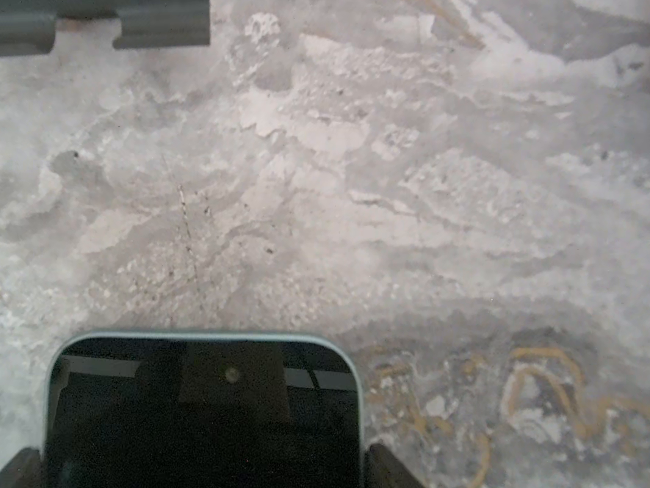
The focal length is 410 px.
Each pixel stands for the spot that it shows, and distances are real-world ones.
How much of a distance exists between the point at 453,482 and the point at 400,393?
0.02m

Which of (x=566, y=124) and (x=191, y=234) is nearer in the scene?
(x=191, y=234)

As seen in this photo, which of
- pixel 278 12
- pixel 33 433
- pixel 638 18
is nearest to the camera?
pixel 33 433

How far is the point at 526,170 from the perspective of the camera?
12.0 centimetres

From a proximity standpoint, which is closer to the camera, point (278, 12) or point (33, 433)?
point (33, 433)

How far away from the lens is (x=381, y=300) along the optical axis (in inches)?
4.31

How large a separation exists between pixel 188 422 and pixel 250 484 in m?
0.02

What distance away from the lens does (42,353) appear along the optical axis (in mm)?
88

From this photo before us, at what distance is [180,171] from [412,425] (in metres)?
0.08

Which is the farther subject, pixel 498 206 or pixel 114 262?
pixel 498 206

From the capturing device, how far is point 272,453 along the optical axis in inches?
3.66

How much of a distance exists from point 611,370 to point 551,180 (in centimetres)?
4.4

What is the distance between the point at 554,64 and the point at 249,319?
0.10m

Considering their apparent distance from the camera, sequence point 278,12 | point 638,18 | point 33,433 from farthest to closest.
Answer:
point 638,18 > point 278,12 > point 33,433

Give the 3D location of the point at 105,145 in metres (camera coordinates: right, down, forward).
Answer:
(-0.057, -0.024, 0.095)

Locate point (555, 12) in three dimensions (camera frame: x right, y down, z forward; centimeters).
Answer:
(5.5, -5.5, 12.5)

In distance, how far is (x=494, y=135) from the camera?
119 mm

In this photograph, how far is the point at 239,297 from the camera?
101mm

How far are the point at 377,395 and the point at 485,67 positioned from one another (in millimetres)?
82

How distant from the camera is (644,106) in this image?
0.421ft

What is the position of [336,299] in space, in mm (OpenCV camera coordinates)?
(1, 13, 107)

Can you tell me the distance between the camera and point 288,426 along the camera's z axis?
0.309 feet

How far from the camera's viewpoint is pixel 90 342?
0.281 feet
